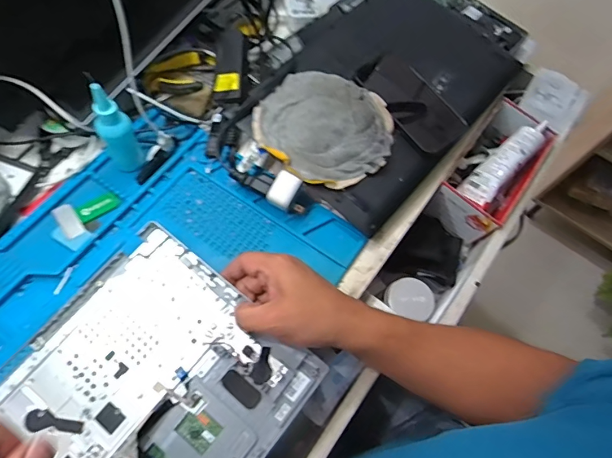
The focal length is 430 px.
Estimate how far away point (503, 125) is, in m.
0.554
